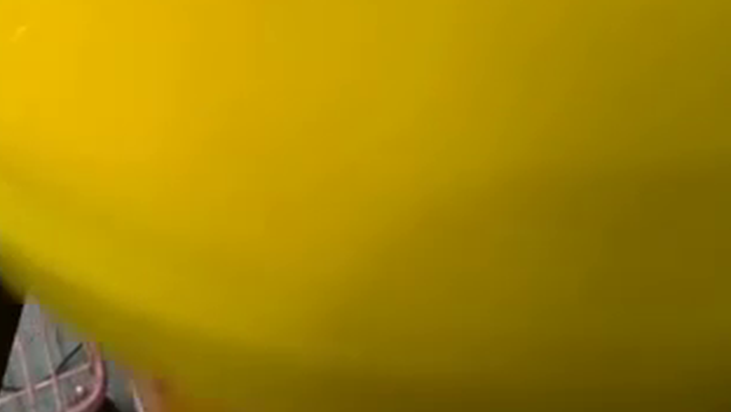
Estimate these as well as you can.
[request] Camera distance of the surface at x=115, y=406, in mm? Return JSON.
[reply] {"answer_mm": 1154}
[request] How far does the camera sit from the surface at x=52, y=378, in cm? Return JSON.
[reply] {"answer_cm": 111.2}
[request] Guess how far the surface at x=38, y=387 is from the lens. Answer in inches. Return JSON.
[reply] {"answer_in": 43.5}
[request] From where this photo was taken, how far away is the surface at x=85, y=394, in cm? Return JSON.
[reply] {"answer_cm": 110.9}
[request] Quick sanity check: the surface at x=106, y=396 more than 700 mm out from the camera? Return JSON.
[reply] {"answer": true}
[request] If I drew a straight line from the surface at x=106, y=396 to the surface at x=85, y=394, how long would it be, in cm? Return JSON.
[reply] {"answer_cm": 5.2}
